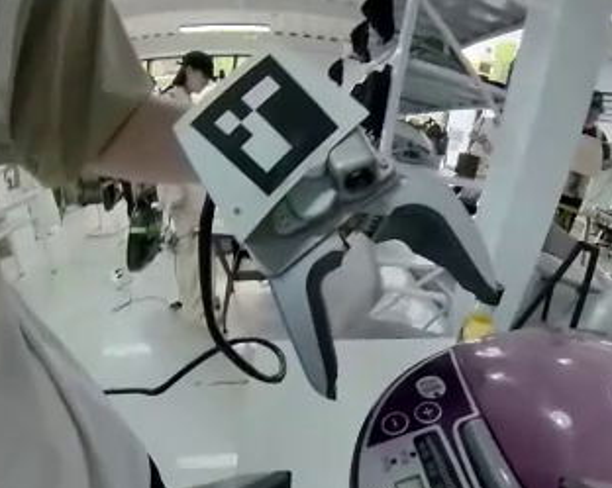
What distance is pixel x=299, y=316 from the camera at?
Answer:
17.6cm.
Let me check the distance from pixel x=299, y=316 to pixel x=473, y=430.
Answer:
11.9cm.
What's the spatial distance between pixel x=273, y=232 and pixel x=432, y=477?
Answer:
15.5cm.
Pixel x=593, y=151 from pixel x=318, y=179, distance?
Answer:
246.0cm.
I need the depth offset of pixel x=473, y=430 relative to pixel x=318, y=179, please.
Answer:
-5.8cm.
